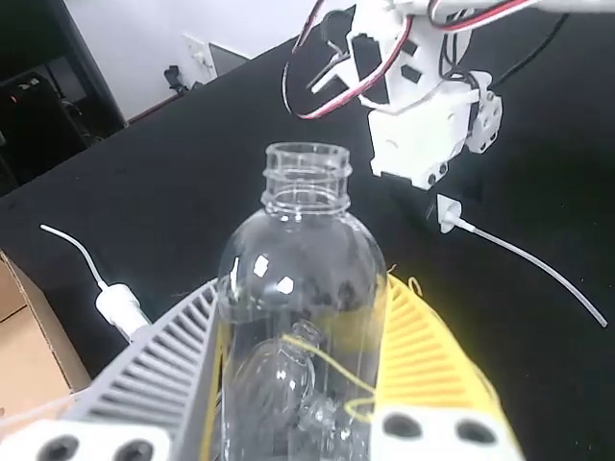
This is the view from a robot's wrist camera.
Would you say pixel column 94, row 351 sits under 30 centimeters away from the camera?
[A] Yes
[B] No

B

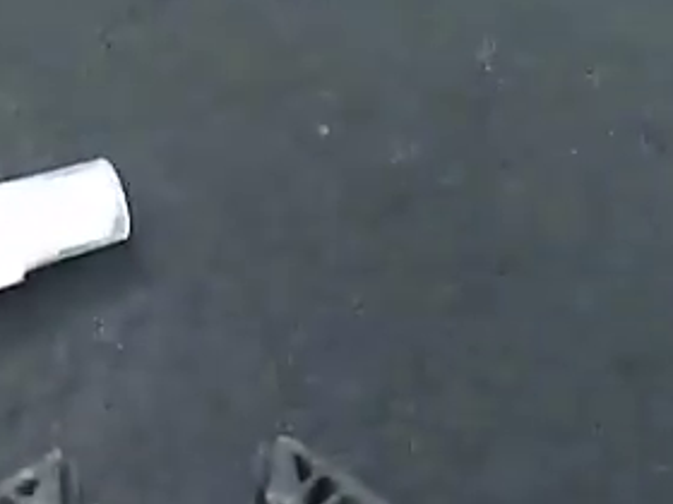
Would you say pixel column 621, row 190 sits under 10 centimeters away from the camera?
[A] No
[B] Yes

A

